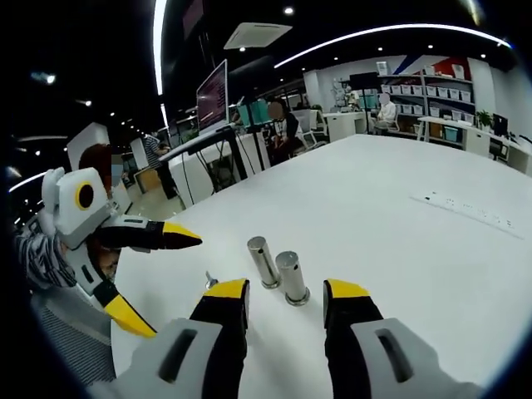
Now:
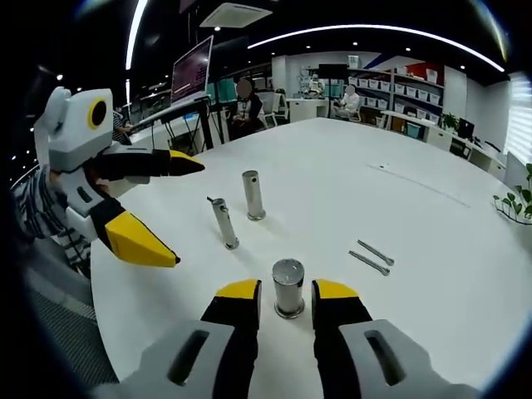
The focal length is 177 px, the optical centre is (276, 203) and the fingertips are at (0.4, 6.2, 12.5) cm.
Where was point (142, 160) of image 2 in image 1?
[137, 234]
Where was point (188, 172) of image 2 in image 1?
[186, 245]
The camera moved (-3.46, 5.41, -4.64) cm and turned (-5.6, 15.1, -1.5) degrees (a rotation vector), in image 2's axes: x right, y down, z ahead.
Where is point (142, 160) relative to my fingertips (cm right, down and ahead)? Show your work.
Same point in image 1: (137, 234)
Lens distortion: too large to triangulate
Estimated depth ≈ 14.6 cm
Right of the camera ≈ -14.6 cm
Down from the camera ≈ -4.7 cm
Offset = (right, down, depth) − fingertips = (-14.6, -4.7, 14.6) − (0.4, 6.2, 12.5) = (-15.0, -10.9, 2.1) cm
If I closed now, would that point be between the fingertips? no
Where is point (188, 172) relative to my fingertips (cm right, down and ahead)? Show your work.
Same point in image 1: (186, 245)
Lens distortion: significant, but it mostly cancels in the depth
With the camera's turn undone = (186, 245) rotated by (5.6, -15.1, 1.5) degrees = (118, 230)
Disparity in x = 118 − 188 = -70 px
Pixels from centre = 118 − 276 = -158 px
Depth = (focal length × move right − pixels from centre × move ahead) / disparity = (177 × (-3.46) − (-158) × (-4.64)) / (-70) = (-612.42 − 733.12) / (-70) = -1345.54 / (-70) = 19.2 cm
Right of the camera ≈ -10.8 cm
Down from the camera ≈ -3.7 cm
Offset = (right, down, depth) − fingertips = (-10.8, -3.7, 19.2) − (0.4, 6.2, 12.5) = (-11.2, -9.9, 6.7) cm
If I closed now, would that point be between the fingertips? no
